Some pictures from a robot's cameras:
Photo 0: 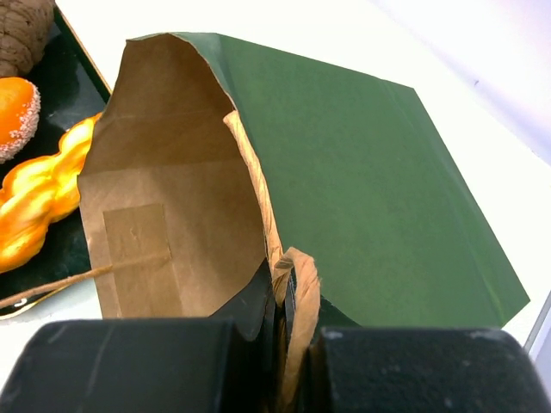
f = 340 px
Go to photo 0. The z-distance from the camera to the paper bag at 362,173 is 20.2cm.
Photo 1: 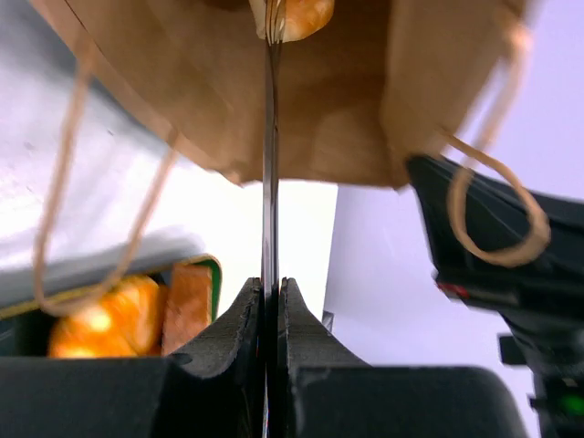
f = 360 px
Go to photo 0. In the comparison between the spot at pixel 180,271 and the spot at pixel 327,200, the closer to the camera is the spot at pixel 327,200.
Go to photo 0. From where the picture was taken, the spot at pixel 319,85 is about 21.5cm away.
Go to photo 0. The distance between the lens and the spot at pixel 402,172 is 22.9cm.
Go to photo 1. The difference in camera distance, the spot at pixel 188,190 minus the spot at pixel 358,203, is -37.7cm.
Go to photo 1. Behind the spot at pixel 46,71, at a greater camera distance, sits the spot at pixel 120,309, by 3.5cm.
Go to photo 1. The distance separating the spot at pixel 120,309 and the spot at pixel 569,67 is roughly 57.6cm.
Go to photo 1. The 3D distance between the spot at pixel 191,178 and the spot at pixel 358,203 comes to 42.4cm.
